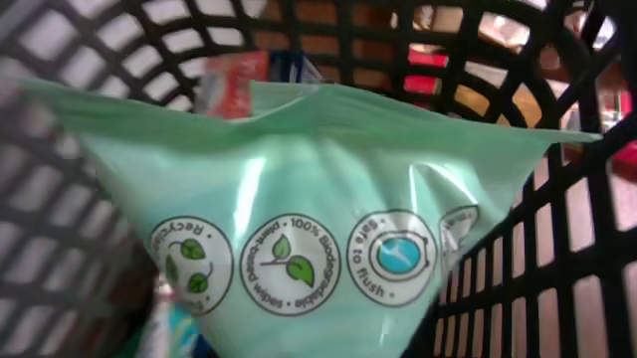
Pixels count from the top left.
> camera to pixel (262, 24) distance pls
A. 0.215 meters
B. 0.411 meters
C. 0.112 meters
A
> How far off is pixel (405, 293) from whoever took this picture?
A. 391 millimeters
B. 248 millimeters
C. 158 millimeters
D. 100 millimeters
D
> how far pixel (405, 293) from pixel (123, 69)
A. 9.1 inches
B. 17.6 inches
A
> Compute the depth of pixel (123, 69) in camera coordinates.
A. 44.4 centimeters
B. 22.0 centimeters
B
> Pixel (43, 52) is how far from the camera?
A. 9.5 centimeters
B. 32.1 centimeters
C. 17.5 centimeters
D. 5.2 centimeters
C
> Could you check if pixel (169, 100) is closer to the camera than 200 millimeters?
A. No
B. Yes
A
